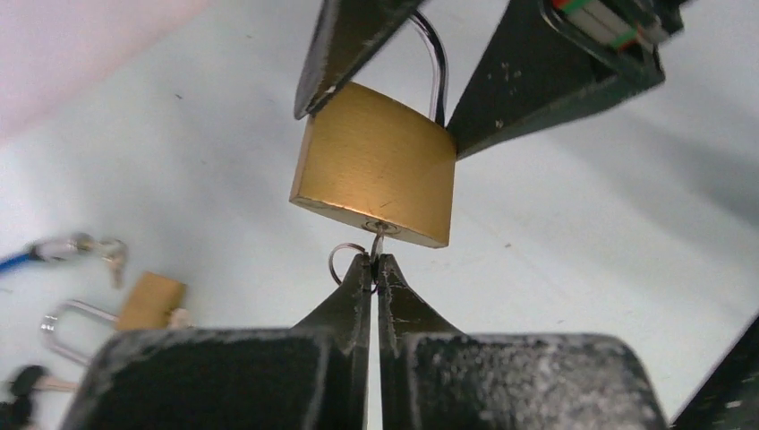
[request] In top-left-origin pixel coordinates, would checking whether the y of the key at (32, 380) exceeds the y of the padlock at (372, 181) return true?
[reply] yes
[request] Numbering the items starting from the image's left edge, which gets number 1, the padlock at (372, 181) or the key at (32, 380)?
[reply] the key
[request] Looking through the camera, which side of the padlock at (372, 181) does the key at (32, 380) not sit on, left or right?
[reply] right
